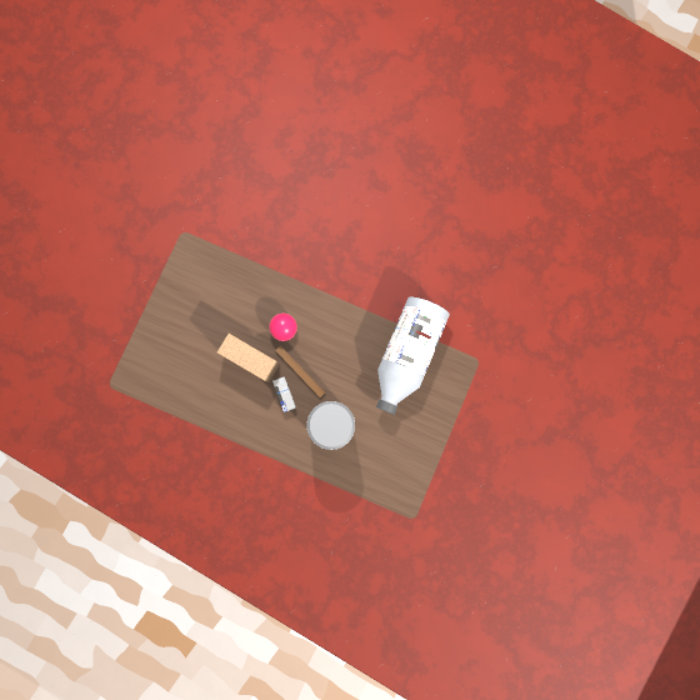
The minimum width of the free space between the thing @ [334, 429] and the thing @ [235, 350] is 3.3 inches.
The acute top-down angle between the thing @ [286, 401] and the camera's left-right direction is 69 deg.
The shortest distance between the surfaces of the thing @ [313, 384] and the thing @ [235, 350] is 0.4 inches.
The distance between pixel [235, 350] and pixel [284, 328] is 3.2 inches.
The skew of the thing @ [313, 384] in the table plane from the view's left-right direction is 46 deg.
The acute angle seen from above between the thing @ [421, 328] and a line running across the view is 67 deg.
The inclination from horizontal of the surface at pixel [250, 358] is 0 deg.
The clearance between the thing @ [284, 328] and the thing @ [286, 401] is 2.2 inches.
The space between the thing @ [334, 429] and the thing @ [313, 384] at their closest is 0.4 inches.
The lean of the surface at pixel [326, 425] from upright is 90 deg.
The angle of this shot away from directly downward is 6 deg.
